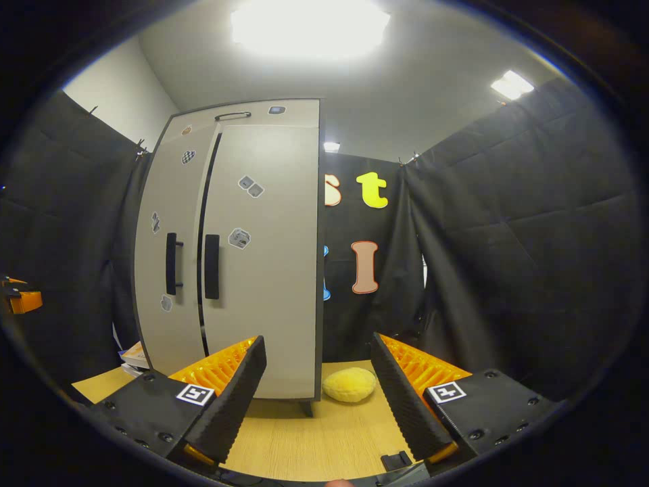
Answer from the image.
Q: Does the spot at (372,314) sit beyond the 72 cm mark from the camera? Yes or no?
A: yes
